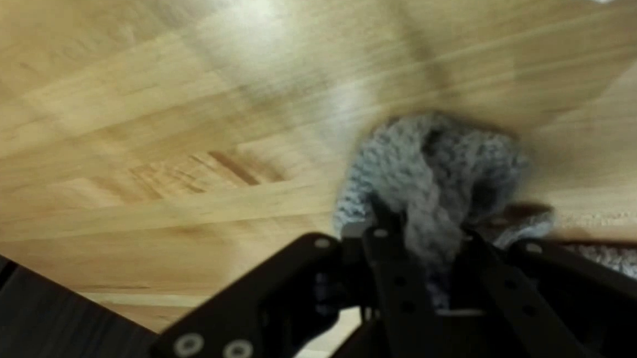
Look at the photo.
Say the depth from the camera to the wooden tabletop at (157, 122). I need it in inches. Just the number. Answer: 7
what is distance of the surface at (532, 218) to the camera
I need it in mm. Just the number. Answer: 160
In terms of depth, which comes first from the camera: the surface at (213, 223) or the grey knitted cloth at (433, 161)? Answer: grey knitted cloth at (433, 161)
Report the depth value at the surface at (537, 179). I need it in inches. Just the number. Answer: 6
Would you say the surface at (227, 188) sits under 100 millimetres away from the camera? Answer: no
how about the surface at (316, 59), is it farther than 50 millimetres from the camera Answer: yes
